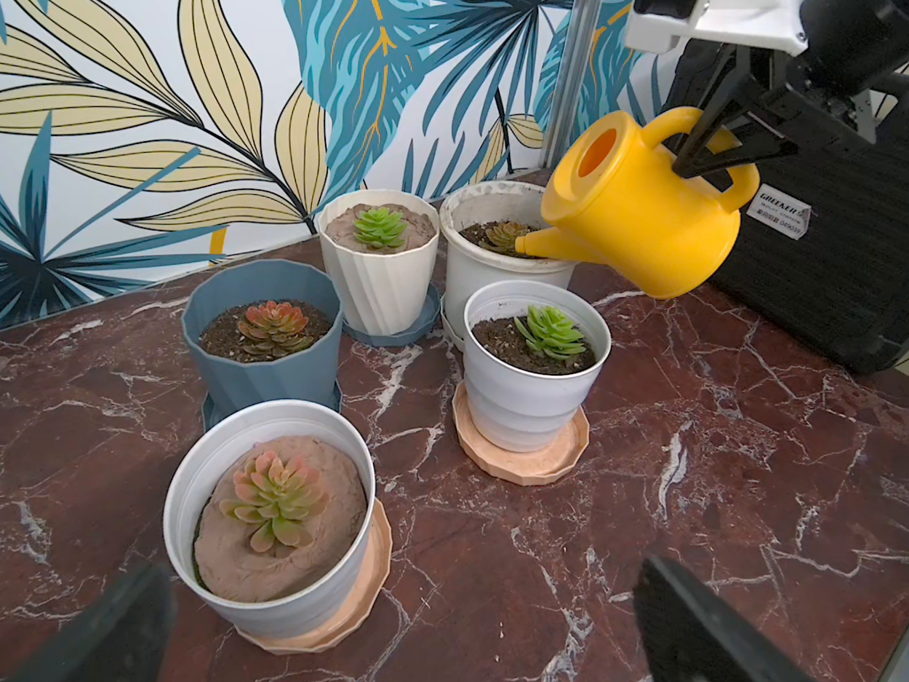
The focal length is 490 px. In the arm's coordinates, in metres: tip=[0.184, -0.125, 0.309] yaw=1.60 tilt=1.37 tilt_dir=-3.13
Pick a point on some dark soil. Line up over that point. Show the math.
Dark soil: at (498, 335)
Where the gripper would land: below the image
Gap right in the image ~ 0.112 m
Gap up in the image ~ 0.311 m
Image right, in the arm's axes = (cos(yaw), sin(yaw)) = (cos(1.60), sin(1.60)) = (-0.029, 1.000)
Image up, in the arm's axes = (-sin(yaw), cos(yaw)) = (-1.000, -0.029)
Move = gap right * image right + gap up * image up = 0.112 * (-0.029, 1.000) + 0.311 * (-1.000, -0.029) = (-0.314, 0.103) m
Goal = tip + move = (0.184, -0.125) + (-0.314, 0.103) = (-0.130, -0.022) m
Length of the move = sqrt((-0.314)**2 + 0.103**2) = 0.330 m
Lined up before moving (within 0.02 m)? 0.330 >= 0.02, so no
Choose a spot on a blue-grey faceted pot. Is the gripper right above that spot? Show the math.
Blue-grey faceted pot: at (241, 384)
Where the gripper would land: below the image
Gap right in the image ~ -0.111 m
Gap up in the image ~ 0.226 m
Image right, in the arm's axes = (cos(yaw), sin(yaw)) = (cos(1.60), sin(1.60)) = (-0.029, 1.000)
Image up, in the arm's axes = (-sin(yaw), cos(yaw)) = (-1.000, -0.029)
Move = gap right * image right + gap up * image up = -0.111 * (-0.029, 1.000) + 0.226 * (-1.000, -0.029) = (-0.223, -0.118) m
Goal = tip + move = (0.184, -0.125) + (-0.223, -0.118) = (-0.039, -0.243) m
Length of the move = sqrt((-0.223)**2 + (-0.118)**2) = 0.252 m
Lined up (within 0.02 m)? 0.252 >= 0.02, so no
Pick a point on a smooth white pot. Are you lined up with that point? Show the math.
Smooth white pot: at (284, 618)
Where the gripper would land: below the image
Gap right in the image ~ -0.051 m
Gap up in the image ~ 0.075 m
Image right, in the arm's axes = (cos(yaw), sin(yaw)) = (cos(1.60), sin(1.60)) = (-0.029, 1.000)
Image up, in the arm's axes = (-sin(yaw), cos(yaw)) = (-1.000, -0.029)
Move = gap right * image right + gap up * image up = -0.051 * (-0.029, 1.000) + 0.075 * (-1.000, -0.029) = (-0.074, -0.053) m
Goal = tip + move = (0.184, -0.125) + (-0.074, -0.053) = (0.110, -0.178) m
Length of the move = sqrt((-0.074)**2 + (-0.053)**2) = 0.091 m
Lined up (within 0.02 m)? 0.091 >= 0.02, so no
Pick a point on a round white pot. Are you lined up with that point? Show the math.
Round white pot: at (382, 281)
Where the gripper would land: below the image
Gap right in the image ~ -0.003 m
Gap up in the image ~ 0.374 m
Image right, in the arm's axes = (cos(yaw), sin(yaw)) = (cos(1.60), sin(1.60)) = (-0.029, 1.000)
Image up, in the arm's axes = (-sin(yaw), cos(yaw)) = (-1.000, -0.029)
Move = gap right * image right + gap up * image up = -0.003 * (-0.029, 1.000) + 0.374 * (-1.000, -0.029) = (-0.374, -0.014) m
Goal = tip + move = (0.184, -0.125) + (-0.374, -0.014) = (-0.190, -0.139) m
Length of the move = sqrt((-0.374)**2 + (-0.014)**2) = 0.374 m
Lined up (within 0.02 m)? 0.374 >= 0.02, so no
